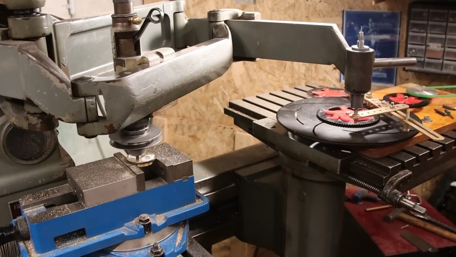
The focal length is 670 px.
What's the spatial distance between the steel tube @ <394, 62> and the red acrylic gear @ <344, 115>? Round it.
0.2 m
What's the spatial distance between the spot at pixel <370, 61> and the black disc @ <335, 133>? Round it.
0.2 m
What's the spatial distance between the spot at pixel <346, 51> and the gear teeth ring @ <346, 124>? Round it.
0.2 m
What's the spatial distance between the spot at pixel <58, 213> and the spot at pixel <191, 209>? Round it.
0.3 m
is the camera less than 0.6 m away from the gear teeth ring @ <346, 124>
(Y/N)
N
What's the depth of the spot at pixel <191, 209> in this frame? Round it.
1.4 m
